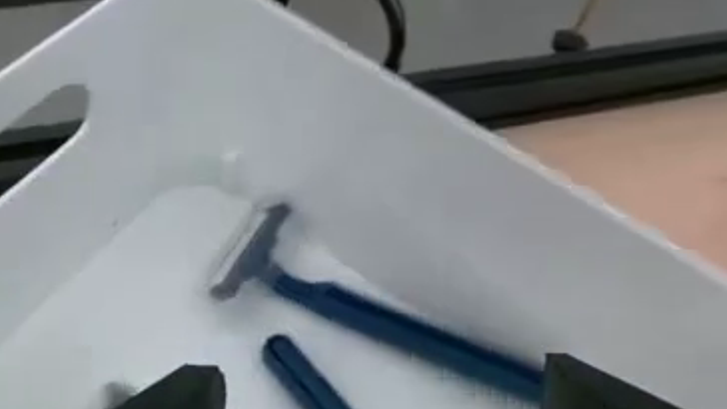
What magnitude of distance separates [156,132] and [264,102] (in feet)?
0.117

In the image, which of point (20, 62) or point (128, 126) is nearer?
point (20, 62)

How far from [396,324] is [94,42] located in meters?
0.122

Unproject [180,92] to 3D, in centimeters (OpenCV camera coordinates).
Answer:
(-5.5, -3.3, 19.3)

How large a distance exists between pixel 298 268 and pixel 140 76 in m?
0.080

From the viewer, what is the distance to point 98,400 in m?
0.180

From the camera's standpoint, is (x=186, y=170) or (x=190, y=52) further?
(x=186, y=170)

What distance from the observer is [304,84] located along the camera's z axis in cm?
18.2

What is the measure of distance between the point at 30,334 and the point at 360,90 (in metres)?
0.121

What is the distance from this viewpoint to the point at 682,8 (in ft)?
6.335

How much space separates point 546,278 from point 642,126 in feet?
0.483

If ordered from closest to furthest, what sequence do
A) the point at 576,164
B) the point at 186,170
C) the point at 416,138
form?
the point at 416,138, the point at 186,170, the point at 576,164

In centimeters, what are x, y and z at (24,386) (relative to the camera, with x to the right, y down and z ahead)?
(-9.9, 5.3, 17.8)

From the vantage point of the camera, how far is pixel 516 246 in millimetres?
178

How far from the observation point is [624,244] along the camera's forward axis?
15.9cm

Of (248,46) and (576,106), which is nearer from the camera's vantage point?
(248,46)

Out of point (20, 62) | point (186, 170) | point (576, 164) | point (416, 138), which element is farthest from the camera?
point (576, 164)

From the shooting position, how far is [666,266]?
0.156 metres

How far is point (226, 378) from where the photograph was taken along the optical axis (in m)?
0.193

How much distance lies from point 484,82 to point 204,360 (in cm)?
15.6

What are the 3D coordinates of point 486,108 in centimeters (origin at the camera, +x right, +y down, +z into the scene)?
(4.9, -3.8, 26.9)

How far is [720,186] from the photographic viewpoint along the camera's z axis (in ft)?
0.934

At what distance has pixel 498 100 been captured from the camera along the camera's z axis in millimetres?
270
